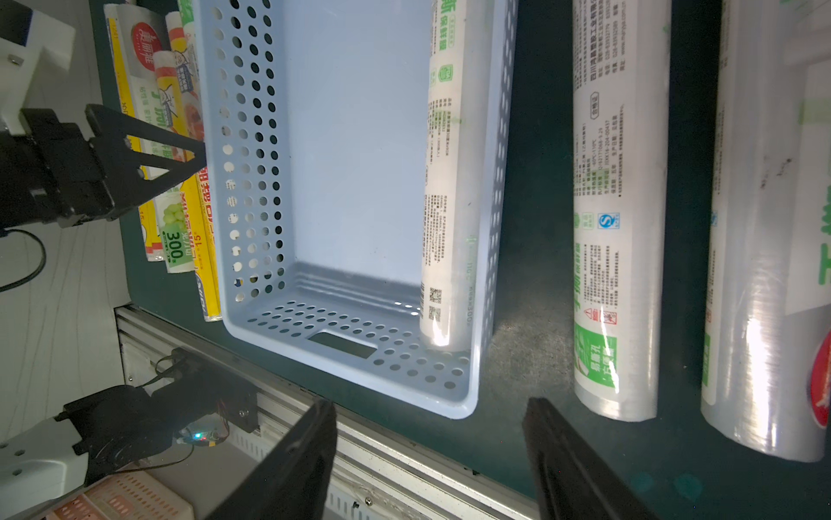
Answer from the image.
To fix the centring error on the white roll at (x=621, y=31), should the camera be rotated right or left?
right
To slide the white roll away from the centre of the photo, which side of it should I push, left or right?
left
